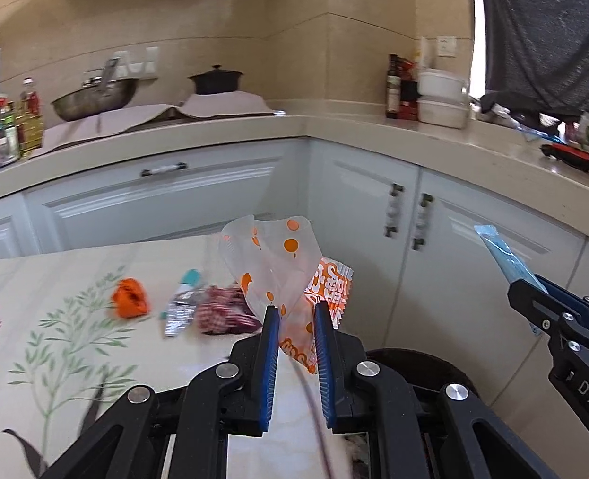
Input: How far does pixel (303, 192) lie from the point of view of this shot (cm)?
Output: 88.8 cm
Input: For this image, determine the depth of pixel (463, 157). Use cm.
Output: 39.5 cm
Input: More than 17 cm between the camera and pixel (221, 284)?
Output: yes
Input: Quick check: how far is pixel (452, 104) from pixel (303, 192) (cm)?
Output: 58.1 cm
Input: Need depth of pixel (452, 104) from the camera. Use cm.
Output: 77.2 cm
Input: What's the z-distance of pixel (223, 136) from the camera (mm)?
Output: 675 mm
